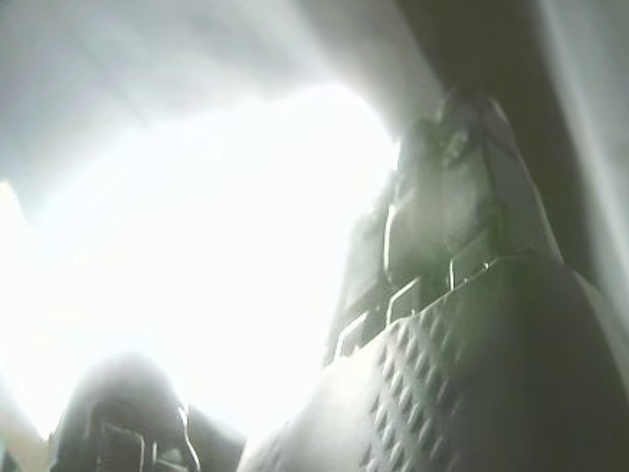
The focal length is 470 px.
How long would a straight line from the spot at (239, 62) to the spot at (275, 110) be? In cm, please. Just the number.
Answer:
3.9
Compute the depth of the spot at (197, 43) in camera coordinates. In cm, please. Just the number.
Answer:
34.0
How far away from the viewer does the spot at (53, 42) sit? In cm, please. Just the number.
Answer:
37.0
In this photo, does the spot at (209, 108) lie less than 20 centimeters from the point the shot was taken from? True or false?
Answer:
false
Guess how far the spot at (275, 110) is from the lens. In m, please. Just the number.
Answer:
0.351
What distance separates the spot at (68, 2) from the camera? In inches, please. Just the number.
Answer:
13.8
